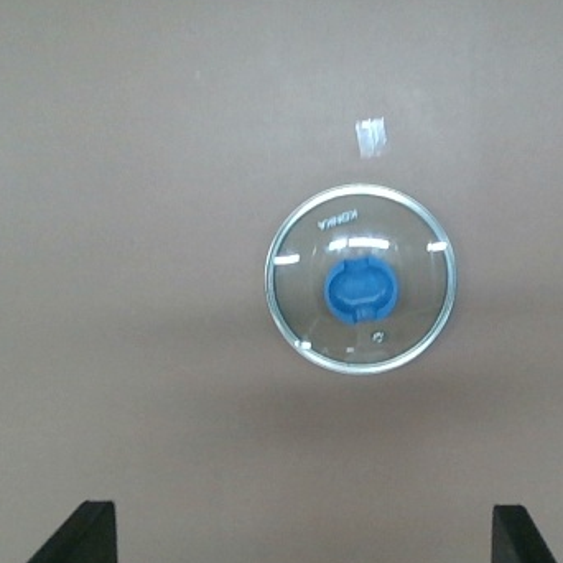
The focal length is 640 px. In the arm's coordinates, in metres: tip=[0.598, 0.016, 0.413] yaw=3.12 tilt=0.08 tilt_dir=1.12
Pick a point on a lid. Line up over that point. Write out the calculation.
Lid: at (359, 280)
Going straight down, the gripper lands at: (351, 275)
Error right in the image ≈ 0.007 m
Error up in the image ≈ -0.005 m
Image right, in the arm's axes = (cos(yaw), sin(yaw)) = (cos(3.12), sin(3.12)) = (-1.000, 0.022)
Image up, in the arm's axes = (-sin(yaw), cos(yaw)) = (-0.022, -1.000)
Move = error right · image right + error up · image up = 0.007 · (-1.000, 0.022) + (-0.005) · (-0.022, -1.000) = (-0.007, 0.005) m
Goal = tip + move = (0.598, 0.016) + (-0.007, 0.005) = (0.591, 0.021) m
Length of the move = √((-0.007)² + 0.005²) = 0.009 m
Already lined up (within 0.02 m)? 0.009 < 0.02, so yes
